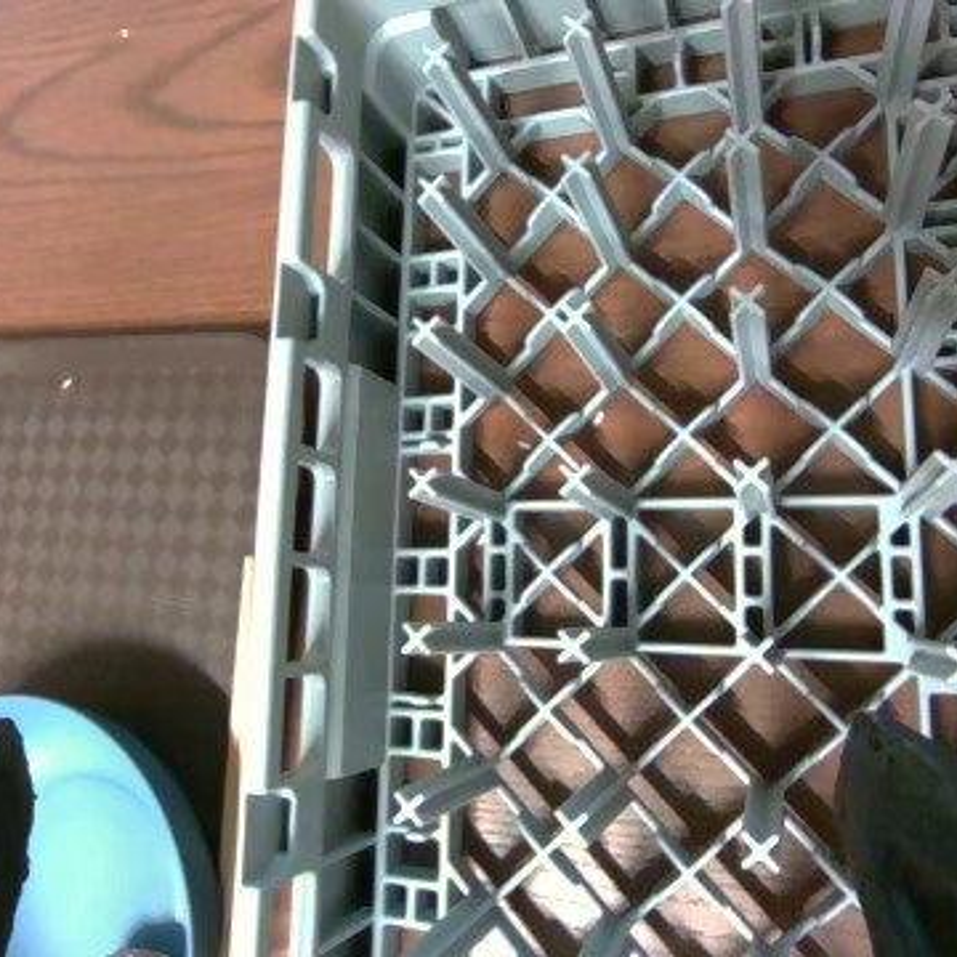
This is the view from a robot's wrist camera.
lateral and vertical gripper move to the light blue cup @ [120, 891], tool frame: left 15 cm; down 28 cm
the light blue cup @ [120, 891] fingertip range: 38 cm
